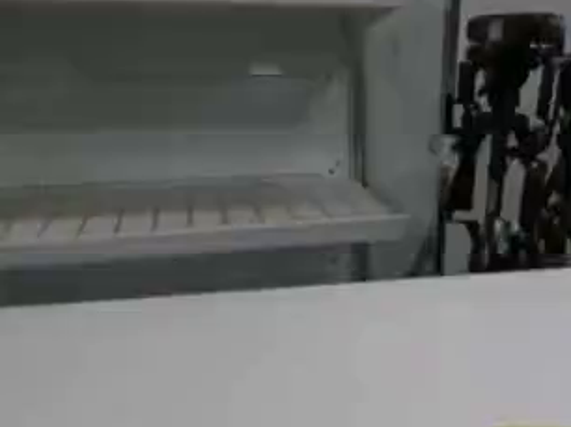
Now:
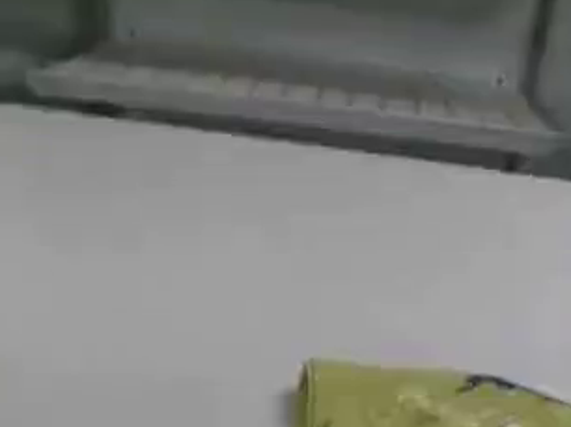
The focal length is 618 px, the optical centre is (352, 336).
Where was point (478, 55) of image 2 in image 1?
[304, 150]
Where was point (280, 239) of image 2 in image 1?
out of view
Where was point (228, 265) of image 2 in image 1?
out of view
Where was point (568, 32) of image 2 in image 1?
[385, 120]
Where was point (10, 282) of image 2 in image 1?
out of view
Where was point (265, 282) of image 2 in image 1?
out of view
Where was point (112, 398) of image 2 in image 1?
out of view
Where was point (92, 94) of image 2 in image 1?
out of view
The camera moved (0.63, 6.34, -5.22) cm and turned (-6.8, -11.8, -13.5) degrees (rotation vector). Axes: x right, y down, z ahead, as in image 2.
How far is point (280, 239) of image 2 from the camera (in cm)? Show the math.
Same point in image 1: out of view, so can't triangulate
Estimated depth ~ 41.9 cm
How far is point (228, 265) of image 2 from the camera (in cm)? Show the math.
Same point in image 1: out of view, so can't triangulate
Estimated depth ~ 38.0 cm
